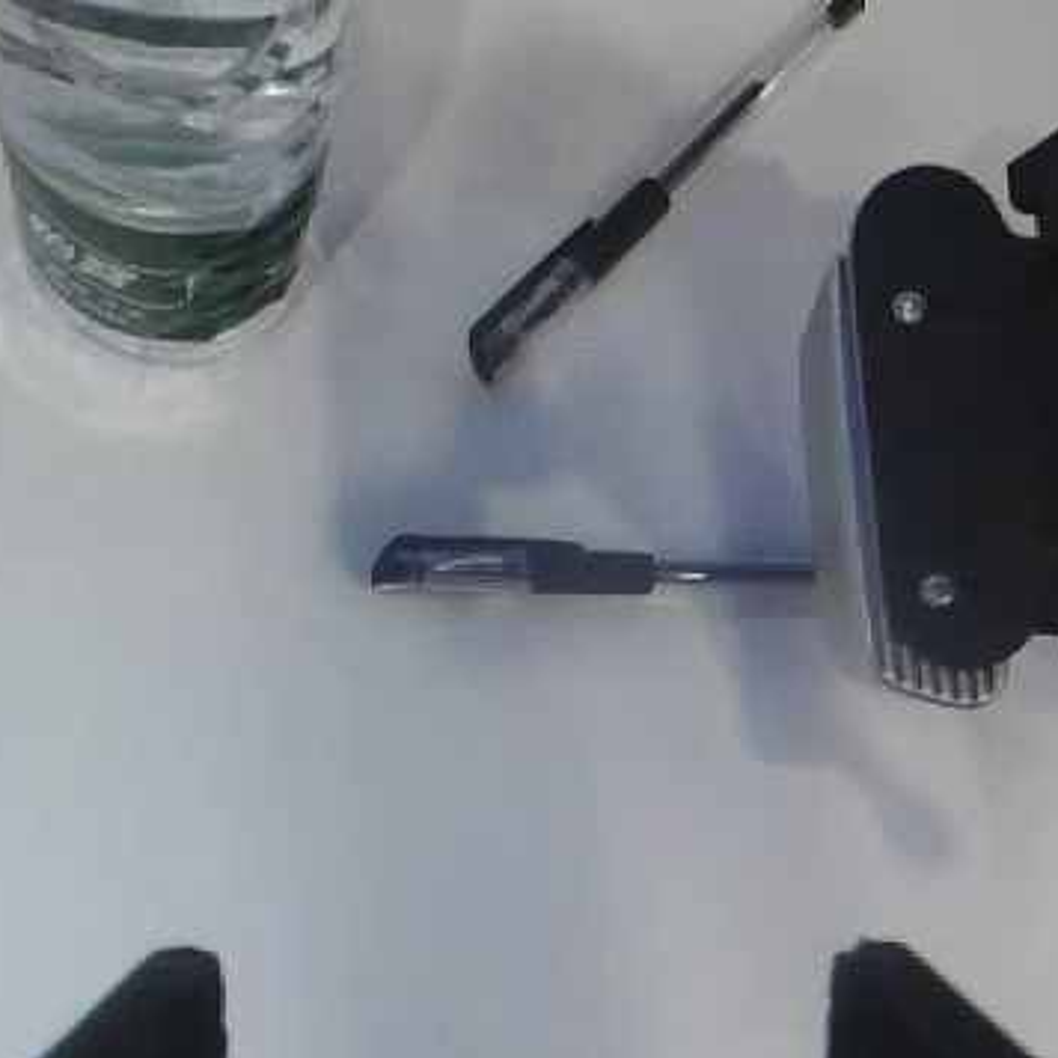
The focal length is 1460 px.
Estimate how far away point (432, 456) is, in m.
0.349
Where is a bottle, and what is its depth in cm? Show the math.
Pixel: (161, 164)
Endpoints: (10, 172), (322, 172)
Apparent span = 322 − 10 = 312 px
Real span ≈ 5.5 cm
Distance from the camera = focal length × real span / apparent span = 1460 × 5.5 / 312 = 25.7 cm
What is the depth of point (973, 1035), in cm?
10.1
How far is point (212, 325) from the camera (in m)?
0.307
